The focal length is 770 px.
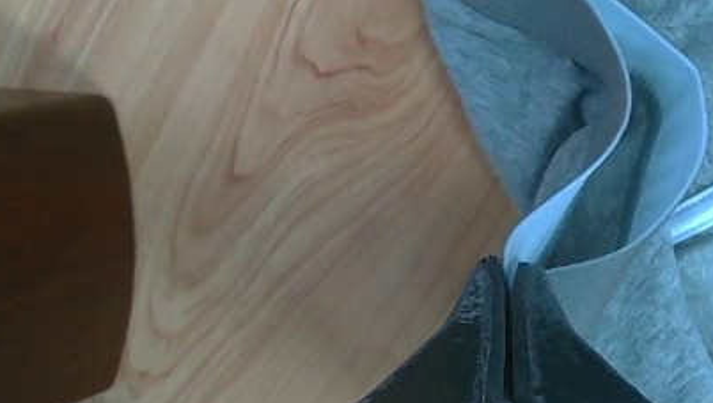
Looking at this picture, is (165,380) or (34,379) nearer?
(34,379)

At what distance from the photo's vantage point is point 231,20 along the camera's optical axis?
0.24 metres

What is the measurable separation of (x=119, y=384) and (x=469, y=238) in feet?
0.40

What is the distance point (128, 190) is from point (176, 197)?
15 millimetres

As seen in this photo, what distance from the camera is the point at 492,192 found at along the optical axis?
225mm

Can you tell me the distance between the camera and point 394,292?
0.24 meters

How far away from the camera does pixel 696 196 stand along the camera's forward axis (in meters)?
0.20

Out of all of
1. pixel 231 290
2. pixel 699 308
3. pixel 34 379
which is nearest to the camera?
pixel 699 308

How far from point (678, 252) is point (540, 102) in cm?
5.6

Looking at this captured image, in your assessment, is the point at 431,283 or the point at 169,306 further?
the point at 169,306

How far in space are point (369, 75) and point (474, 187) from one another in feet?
0.15

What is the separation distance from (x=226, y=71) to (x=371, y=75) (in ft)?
0.14

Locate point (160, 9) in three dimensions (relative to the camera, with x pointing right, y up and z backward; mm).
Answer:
(-56, 57, -242)

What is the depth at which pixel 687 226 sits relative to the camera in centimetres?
19.7

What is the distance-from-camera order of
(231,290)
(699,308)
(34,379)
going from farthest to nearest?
(231,290) > (34,379) > (699,308)

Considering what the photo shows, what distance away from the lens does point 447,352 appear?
9.8cm

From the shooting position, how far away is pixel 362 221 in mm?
236

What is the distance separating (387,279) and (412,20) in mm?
78

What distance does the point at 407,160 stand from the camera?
230mm

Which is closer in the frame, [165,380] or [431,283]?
[431,283]

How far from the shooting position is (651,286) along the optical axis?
188mm

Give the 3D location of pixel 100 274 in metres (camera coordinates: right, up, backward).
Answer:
(-0.072, -0.021, -0.241)

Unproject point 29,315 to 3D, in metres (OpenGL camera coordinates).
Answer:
(-0.082, -0.029, -0.218)
